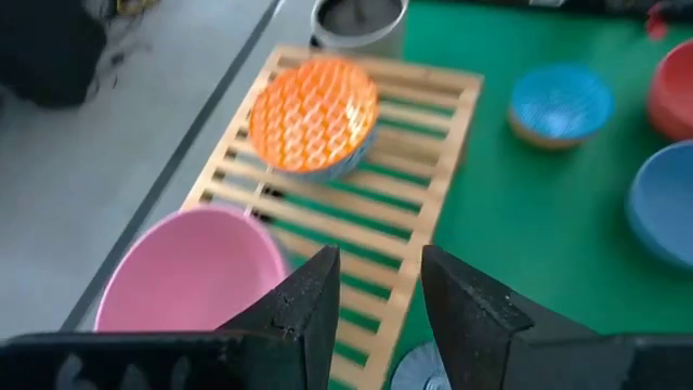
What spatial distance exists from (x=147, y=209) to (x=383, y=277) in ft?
5.271

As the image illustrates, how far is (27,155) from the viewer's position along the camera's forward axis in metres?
1.872

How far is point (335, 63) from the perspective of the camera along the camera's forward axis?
33.0 cm

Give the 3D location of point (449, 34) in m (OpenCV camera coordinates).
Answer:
(0.175, -0.286, 0.607)

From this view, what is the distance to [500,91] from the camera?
54.2 cm

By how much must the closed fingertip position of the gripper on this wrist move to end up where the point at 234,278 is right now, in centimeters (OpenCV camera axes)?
(-9.9, 4.3, 16.1)

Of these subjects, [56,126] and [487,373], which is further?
[56,126]

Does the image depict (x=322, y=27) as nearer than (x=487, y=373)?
No

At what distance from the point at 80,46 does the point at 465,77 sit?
238.1 centimetres

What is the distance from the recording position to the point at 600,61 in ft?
1.733

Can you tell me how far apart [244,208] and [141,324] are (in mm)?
139

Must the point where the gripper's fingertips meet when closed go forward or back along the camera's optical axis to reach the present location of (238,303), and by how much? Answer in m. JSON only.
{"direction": "forward", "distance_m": 0.159}

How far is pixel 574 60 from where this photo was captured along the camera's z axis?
53.8 centimetres

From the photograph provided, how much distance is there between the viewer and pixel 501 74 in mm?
555

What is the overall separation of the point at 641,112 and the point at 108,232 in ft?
6.178

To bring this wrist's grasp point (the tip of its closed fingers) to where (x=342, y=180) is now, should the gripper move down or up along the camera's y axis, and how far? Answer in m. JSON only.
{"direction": "up", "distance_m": 0.037}

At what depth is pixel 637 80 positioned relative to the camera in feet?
1.651

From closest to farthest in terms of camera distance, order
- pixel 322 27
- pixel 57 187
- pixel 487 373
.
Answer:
pixel 487 373 < pixel 322 27 < pixel 57 187

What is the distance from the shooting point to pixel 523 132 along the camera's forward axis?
466mm

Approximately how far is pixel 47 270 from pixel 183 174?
738 mm

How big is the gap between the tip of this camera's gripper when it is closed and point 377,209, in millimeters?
213

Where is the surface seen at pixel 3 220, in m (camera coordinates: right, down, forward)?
(-1.718, 0.108, 1.726)

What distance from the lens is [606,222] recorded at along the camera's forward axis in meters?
0.436

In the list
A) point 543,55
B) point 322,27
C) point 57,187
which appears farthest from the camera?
point 57,187

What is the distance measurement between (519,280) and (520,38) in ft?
1.310

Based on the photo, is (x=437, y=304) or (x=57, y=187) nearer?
(x=437, y=304)

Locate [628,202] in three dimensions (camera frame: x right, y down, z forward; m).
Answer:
(0.317, 0.004, 0.394)
